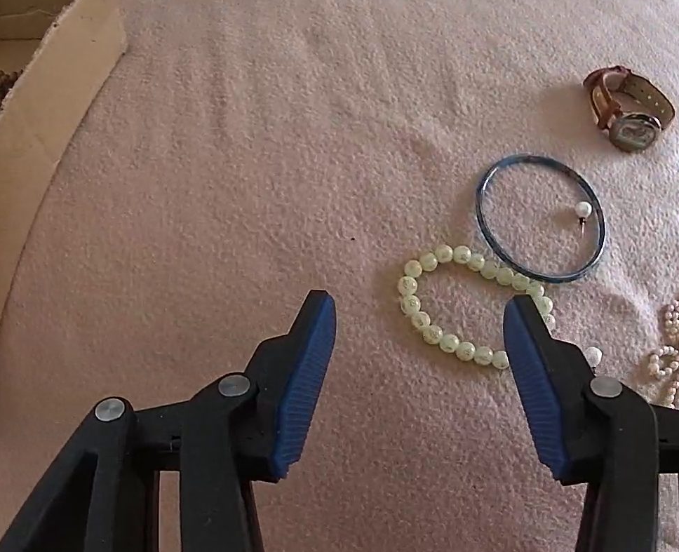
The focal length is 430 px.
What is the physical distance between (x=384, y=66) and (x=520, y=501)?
22.9 cm

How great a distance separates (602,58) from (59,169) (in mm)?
354

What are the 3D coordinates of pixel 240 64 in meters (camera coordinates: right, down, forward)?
(-0.060, -0.115, 0.219)

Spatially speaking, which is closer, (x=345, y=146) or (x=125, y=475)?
(x=125, y=475)

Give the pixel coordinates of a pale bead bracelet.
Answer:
[461, 306]

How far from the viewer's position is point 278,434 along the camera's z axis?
0.252 feet

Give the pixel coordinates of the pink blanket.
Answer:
[344, 102]

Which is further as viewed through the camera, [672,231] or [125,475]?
[672,231]

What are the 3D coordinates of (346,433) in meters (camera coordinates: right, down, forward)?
(0.001, 0.061, 0.159)

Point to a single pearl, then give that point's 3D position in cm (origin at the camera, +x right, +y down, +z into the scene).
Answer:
[584,211], at (11.9, -2.8, 18.6)

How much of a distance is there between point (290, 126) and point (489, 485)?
0.19 meters

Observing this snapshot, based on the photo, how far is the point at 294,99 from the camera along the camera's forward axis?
211mm

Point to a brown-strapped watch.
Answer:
(628, 106)

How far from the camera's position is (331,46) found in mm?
225

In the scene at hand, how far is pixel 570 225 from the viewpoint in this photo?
0.19 m

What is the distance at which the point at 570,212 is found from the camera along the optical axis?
0.628 ft

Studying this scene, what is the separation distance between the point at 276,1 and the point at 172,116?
0.361 feet

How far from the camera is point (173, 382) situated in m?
0.16

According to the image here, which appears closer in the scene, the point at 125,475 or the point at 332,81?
the point at 125,475

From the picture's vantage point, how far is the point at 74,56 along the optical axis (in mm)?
172

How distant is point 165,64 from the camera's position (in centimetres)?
21.9

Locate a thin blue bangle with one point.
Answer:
[542, 219]
